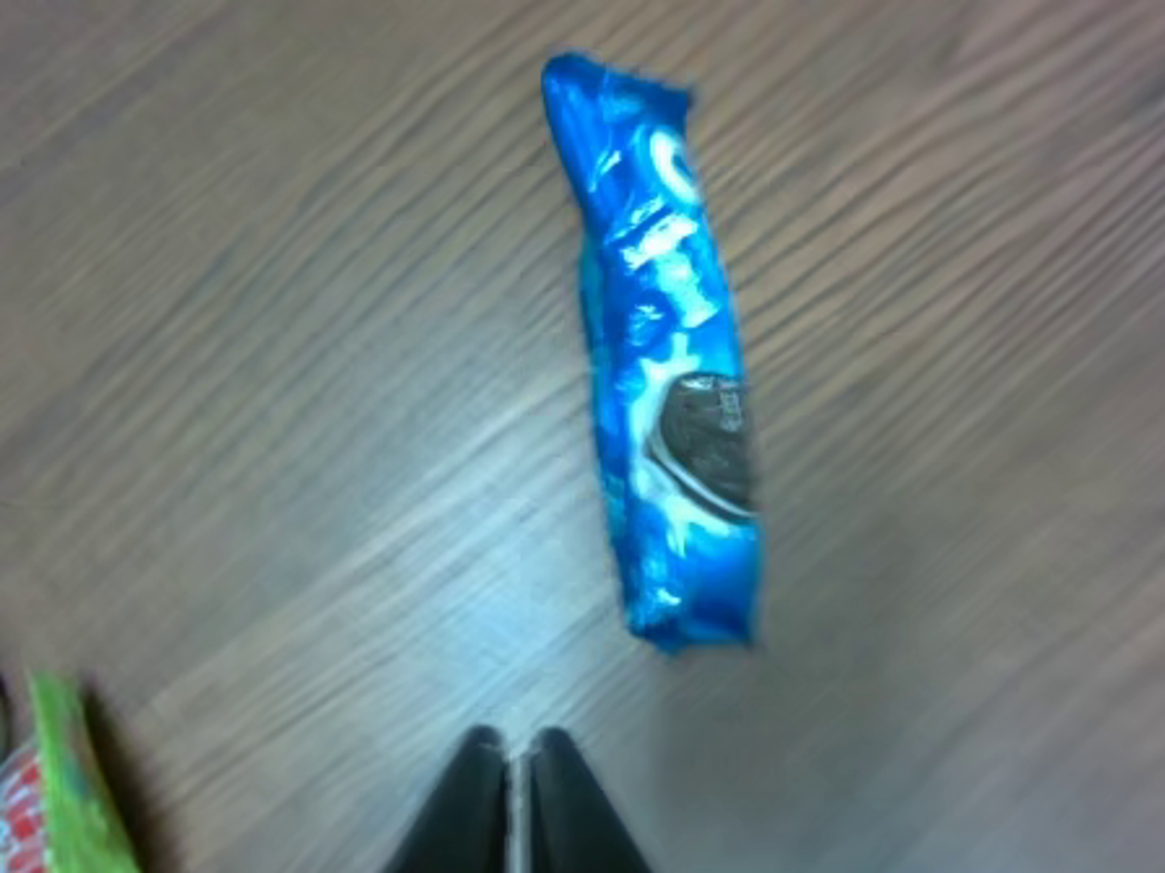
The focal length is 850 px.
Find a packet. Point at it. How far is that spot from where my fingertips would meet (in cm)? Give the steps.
Where the fingertips would meet: pixel (510, 773), depth ≈ 9.5 cm
Packet: pixel (667, 372), depth ≈ 25.0 cm
Forward = object depth - fingertip depth = 25.0 - 9.5 = 15.5 cm
Right of the fingertips ≈ 4.6 cm
Down from the fingertips ≈ -6.2 cm
Distance = sqrt(forward^2 + right^2 + down^2) = sqrt(15.5^2 + 4.6^2 + (-6.2)^2) = 17.3 cm
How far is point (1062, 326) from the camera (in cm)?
28.0
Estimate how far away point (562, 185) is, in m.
0.309
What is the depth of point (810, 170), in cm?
29.9
